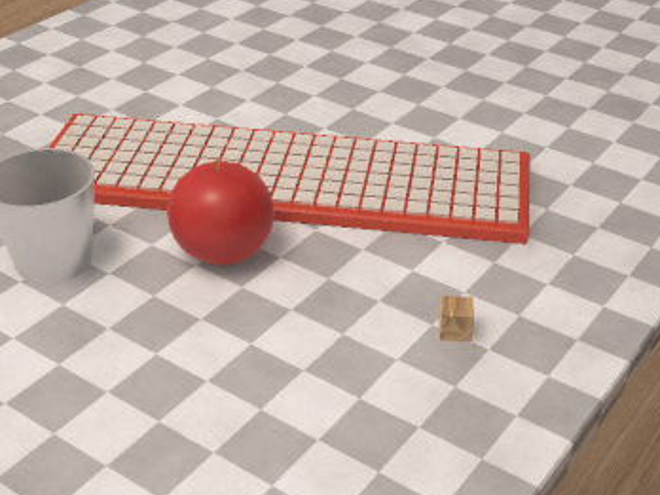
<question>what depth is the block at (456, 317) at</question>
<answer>Roughly 29.3in.</answer>
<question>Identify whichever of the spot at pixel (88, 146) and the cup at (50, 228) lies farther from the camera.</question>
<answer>The spot at pixel (88, 146).</answer>
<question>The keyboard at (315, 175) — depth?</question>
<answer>Roughly 35.8in.</answer>
